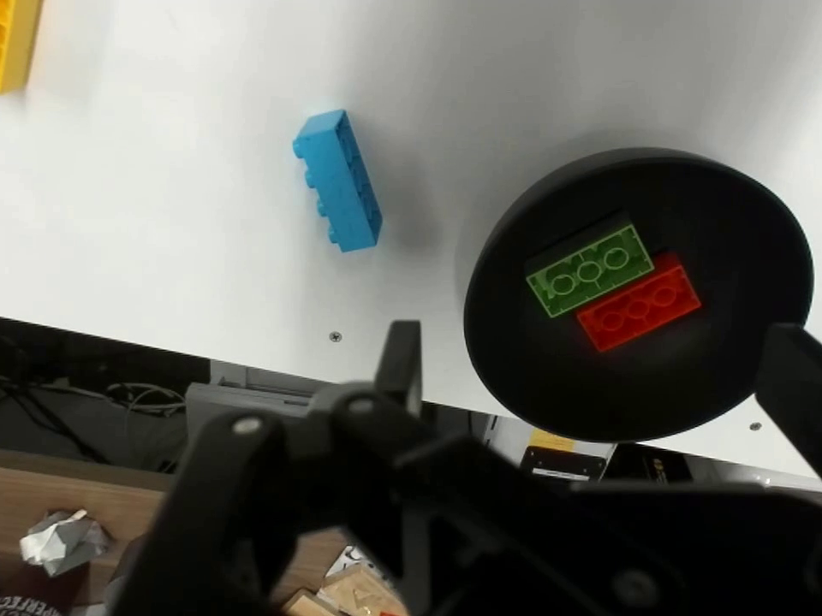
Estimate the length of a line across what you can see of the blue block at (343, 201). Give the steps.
Actual size ≈ 6.9 cm
Opposite edges: (314, 115), (360, 249)
Size in the image = sqrt((360 - 314)^2 + (249 - 115)^2) = 142 px
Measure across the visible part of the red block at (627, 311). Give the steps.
Actual size ≈ 6.5 cm
Opposite edges: (587, 335), (688, 276)
Size in the image = sqrt((688 - 587)^2 + (335 - 276)^2) = 117 px
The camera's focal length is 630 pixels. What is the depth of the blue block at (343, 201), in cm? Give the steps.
Distance = focal length * actual size / size in the image = 630 * 6.9 / 142 = 30.6 cm
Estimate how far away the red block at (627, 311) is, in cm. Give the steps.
Distance = focal length * actual size / size in the image = 630 * 6.5 / 117 = 35.0 cm
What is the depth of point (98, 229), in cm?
35.3
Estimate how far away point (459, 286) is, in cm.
37.1
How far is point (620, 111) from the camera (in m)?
0.32
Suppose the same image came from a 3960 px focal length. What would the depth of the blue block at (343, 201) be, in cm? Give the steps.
Distance = focal length * actual size / size in the image = 3960 * 6.9 / 142 = 192.4 cm
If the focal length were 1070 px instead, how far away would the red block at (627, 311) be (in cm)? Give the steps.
Distance = focal length * actual size / size in the image = 1070 * 6.5 / 117 = 59.4 cm
